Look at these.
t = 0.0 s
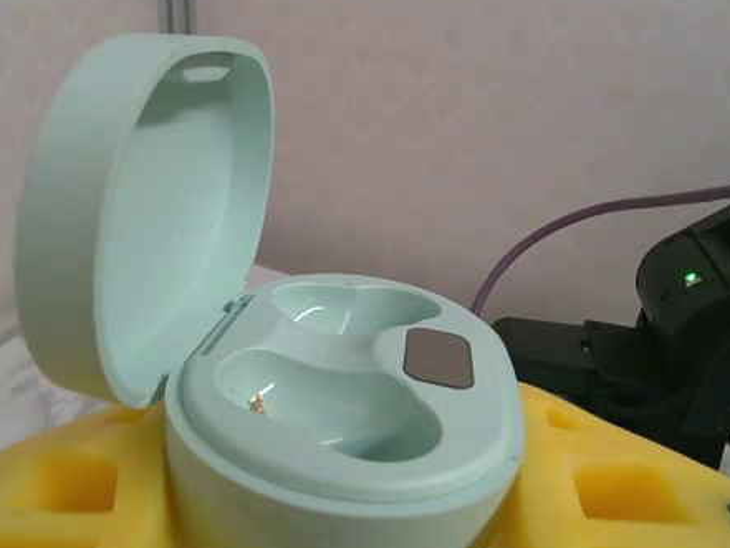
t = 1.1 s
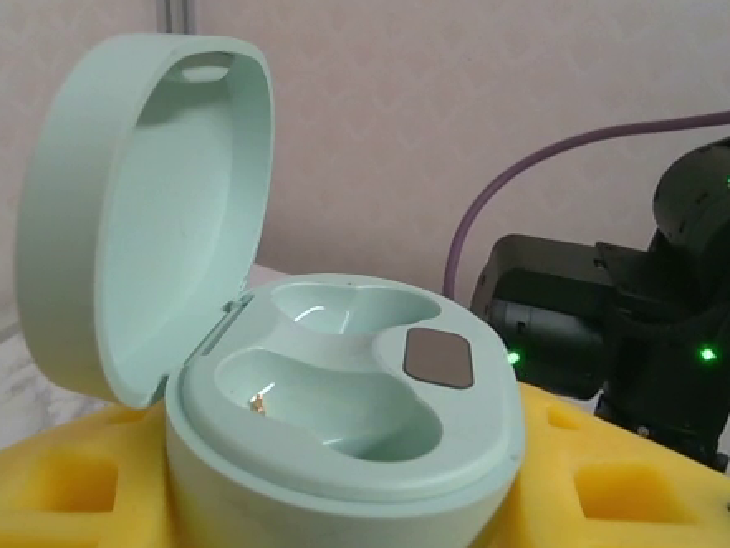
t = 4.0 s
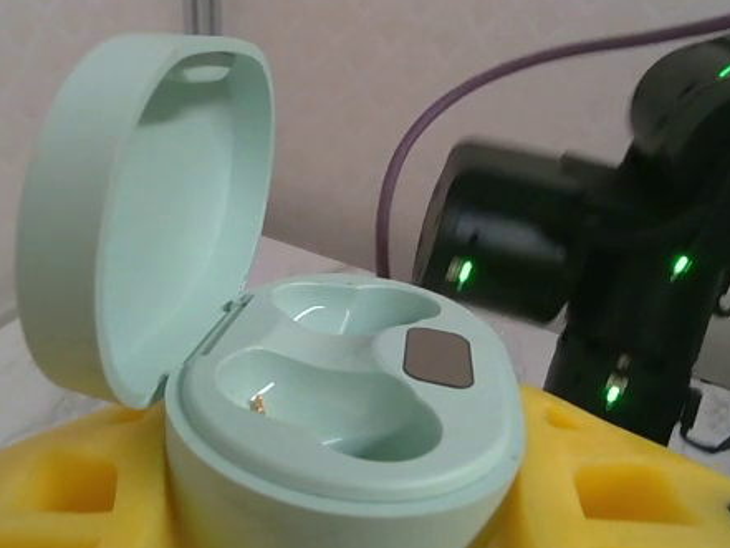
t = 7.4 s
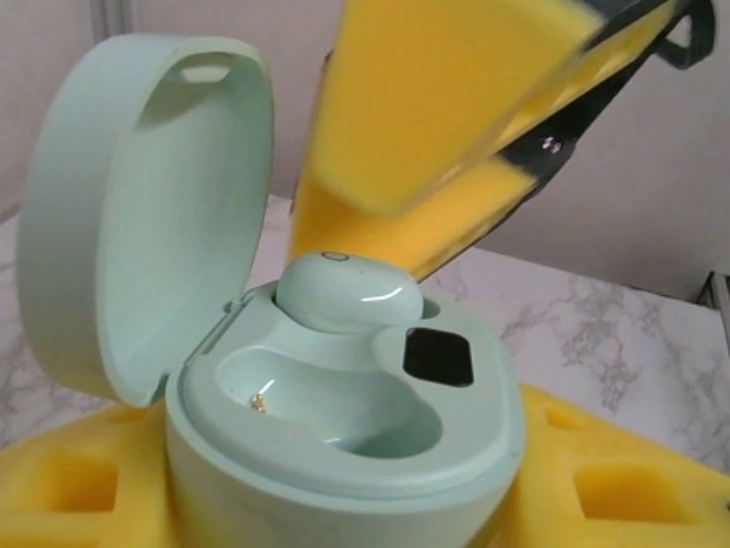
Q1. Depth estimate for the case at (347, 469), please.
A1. 58 mm.

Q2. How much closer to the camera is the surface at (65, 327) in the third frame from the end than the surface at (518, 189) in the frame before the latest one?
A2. 183 mm.

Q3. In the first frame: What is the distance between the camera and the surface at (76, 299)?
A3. 66 mm.

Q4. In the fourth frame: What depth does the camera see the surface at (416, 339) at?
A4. 85 mm.

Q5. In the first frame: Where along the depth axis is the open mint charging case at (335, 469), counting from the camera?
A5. 67 mm.

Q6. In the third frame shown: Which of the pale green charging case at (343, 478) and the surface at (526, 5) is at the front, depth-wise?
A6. The pale green charging case at (343, 478).

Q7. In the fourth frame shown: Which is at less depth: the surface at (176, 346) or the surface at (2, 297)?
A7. The surface at (176, 346).

